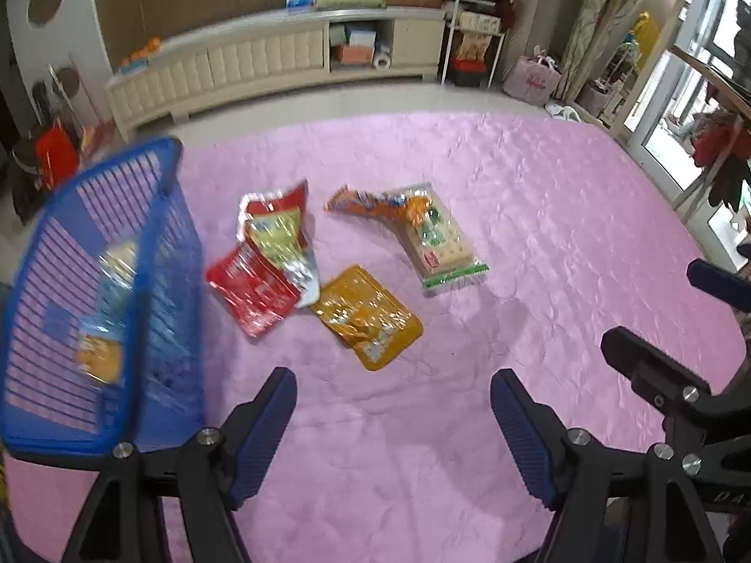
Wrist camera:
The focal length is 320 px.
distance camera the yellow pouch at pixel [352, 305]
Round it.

27 cm or so.

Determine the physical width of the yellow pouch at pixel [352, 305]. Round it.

Probably around 6 cm.

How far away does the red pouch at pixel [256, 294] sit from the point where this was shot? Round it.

The camera is 26 cm from the red pouch at pixel [256, 294].

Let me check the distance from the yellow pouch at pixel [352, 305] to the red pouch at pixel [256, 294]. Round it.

The distance is about 9 cm.

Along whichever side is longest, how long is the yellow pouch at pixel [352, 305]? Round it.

Around 8 cm long.

